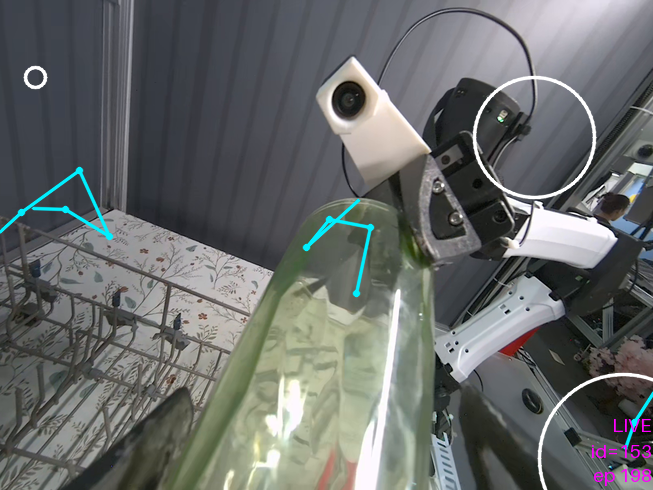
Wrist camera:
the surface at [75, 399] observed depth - 36 cm
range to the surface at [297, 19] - 53 cm
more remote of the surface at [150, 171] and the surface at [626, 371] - the surface at [626, 371]
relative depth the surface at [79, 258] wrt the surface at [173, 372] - 10 cm
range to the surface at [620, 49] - 52 cm
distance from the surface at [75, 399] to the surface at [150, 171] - 49 cm
